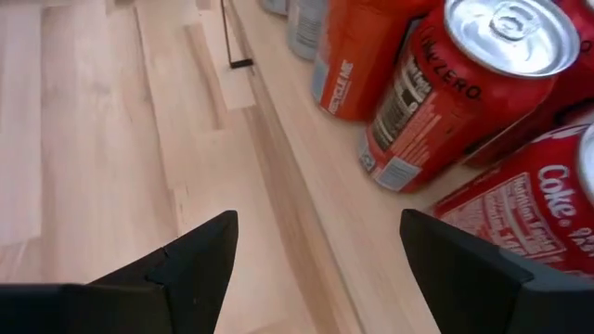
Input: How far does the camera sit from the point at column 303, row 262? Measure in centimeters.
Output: 34.0 cm
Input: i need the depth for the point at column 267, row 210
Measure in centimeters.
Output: 36.2 cm
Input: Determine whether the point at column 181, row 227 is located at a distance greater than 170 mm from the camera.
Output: Yes
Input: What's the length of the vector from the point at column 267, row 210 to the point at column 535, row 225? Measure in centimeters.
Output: 28.1 cm
